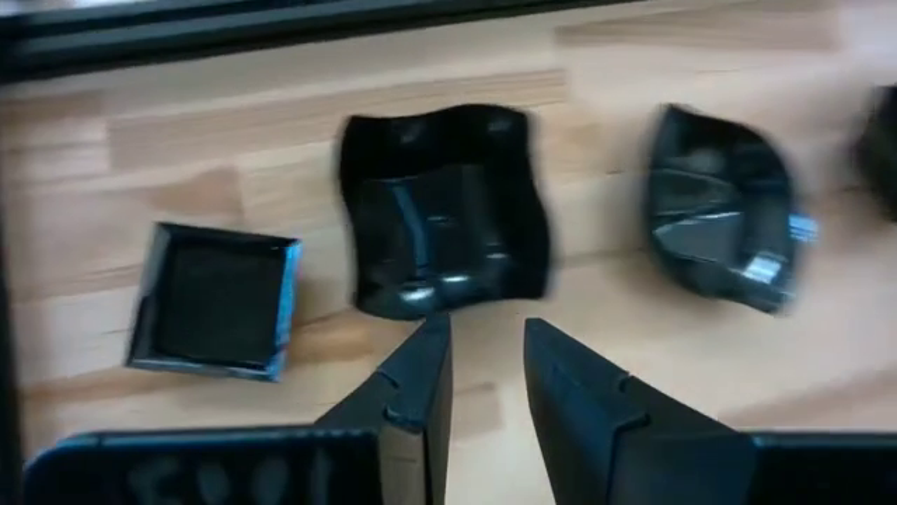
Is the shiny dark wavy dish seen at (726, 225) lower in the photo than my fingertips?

No.

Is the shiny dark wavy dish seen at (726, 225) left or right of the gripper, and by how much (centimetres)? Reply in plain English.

That's 12.0 cm right.

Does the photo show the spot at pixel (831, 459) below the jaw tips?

Yes.

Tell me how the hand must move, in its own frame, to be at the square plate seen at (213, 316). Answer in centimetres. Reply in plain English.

It's 11.6 cm left, 3.7 cm down and 8.1 cm forward in the gripper's frame.

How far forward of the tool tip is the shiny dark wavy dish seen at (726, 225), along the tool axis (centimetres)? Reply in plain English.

Around 11.1 cm forward.

